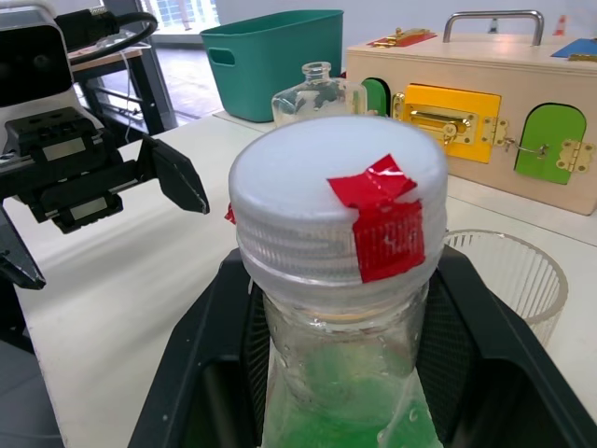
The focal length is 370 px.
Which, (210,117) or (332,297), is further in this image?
(210,117)

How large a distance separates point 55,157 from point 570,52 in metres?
0.413

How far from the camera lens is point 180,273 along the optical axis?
0.343m

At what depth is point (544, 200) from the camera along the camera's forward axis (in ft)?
1.181

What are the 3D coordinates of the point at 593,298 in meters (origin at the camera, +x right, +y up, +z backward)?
(0.220, -0.058, -0.267)

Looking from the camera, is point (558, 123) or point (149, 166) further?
point (558, 123)

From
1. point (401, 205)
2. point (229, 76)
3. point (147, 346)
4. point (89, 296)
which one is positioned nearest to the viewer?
point (401, 205)

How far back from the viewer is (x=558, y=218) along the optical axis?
13.60 inches

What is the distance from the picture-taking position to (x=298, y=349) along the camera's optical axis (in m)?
0.075

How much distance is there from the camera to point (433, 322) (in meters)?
0.071

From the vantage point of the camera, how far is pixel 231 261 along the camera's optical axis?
0.244 feet

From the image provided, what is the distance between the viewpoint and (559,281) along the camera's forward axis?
16.9 cm

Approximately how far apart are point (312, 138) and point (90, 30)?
0.187 meters

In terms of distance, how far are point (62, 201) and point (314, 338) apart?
0.171 metres

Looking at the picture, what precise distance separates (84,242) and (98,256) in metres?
0.039

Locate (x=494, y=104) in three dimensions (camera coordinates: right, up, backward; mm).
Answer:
(191, 113, -350)

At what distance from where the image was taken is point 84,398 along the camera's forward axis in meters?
0.245

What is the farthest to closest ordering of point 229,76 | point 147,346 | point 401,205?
point 229,76, point 147,346, point 401,205

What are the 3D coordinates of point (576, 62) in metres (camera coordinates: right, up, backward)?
(0.236, 0.134, -0.303)

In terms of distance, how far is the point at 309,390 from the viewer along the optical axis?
0.265 ft

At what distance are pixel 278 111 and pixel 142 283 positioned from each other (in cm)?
21.7

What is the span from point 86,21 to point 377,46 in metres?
0.350

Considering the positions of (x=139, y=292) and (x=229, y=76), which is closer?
(x=139, y=292)
